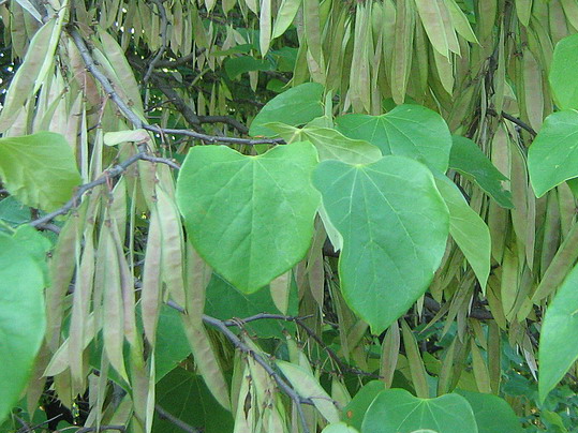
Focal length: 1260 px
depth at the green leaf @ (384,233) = 66.3cm.
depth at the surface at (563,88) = 81.8cm.
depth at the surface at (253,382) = 73.7cm.
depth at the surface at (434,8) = 83.8cm.
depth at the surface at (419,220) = 66.3cm.
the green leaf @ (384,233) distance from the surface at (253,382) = 14.6cm.
